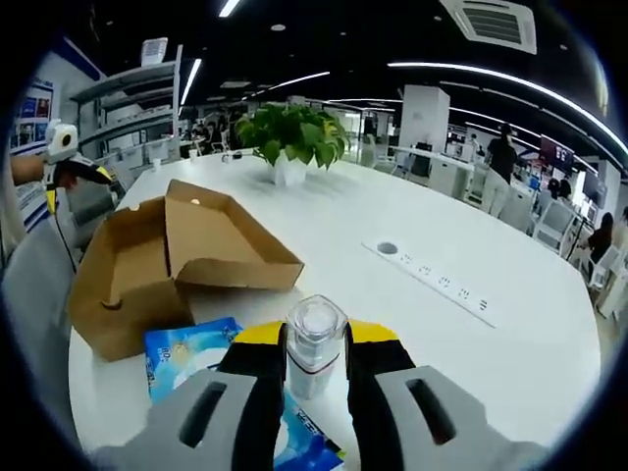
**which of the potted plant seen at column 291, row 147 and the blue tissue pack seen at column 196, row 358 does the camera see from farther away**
The potted plant

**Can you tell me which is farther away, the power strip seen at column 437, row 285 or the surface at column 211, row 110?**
The surface at column 211, row 110

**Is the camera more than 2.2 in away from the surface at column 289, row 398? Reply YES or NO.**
YES

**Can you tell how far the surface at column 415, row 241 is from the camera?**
16.0 in

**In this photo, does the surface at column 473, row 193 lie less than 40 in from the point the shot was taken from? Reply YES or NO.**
NO

